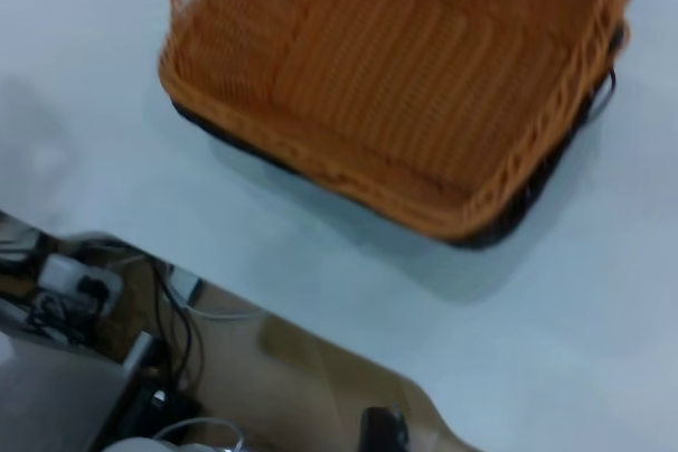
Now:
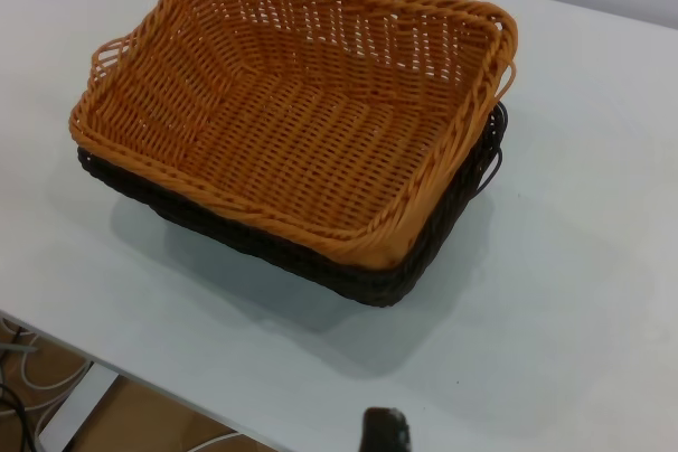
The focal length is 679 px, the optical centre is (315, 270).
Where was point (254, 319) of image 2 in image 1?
[355, 245]
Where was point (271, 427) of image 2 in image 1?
[377, 352]
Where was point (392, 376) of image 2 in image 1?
[491, 301]
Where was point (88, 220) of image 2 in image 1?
[189, 145]
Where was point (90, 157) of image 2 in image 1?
[183, 107]
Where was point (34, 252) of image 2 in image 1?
[144, 181]
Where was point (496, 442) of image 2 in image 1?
[593, 365]
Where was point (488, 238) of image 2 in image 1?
[596, 145]
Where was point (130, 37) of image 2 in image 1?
out of view
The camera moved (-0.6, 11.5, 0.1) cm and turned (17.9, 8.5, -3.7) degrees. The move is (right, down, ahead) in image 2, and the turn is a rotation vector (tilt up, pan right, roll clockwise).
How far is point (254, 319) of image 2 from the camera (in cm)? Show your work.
Same point in image 1: (355, 245)
Lens distortion: small
With the camera's turn undone = (355, 245) rotated by (-17.9, -8.5, 3.7) degrees = (247, 462)
Shift in y = 462 - 319 = 143 px
Pixels from centre = 462 - 270 = 192 px
Depth = (focal length * move down - pixels from centre * move ahead) / shift = (679 * 11.5 - 192 * 0.1) / 143 = (7808.5 - 19.2) / 143 = 7789.3 / 143 = 54.5 cm
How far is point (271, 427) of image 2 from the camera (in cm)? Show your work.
Same point in image 1: (377, 352)
Lens distortion: small
With the camera's turn undone = (377, 352) rotated by (-17.9, -8.5, 3.7) degrees = (263, 584)
Shift in y = 584 - 427 = 157 px
Pixels from centre = 584 - 270 = 314 px
Depth = (focal length * move down - pixels from centre * move ahead) / shift = (679 * 11.5 - 314 * 0.1) / 157 = (7808.5 - 31.4) / 157 = 7777.1 / 157 = 49.5 cm
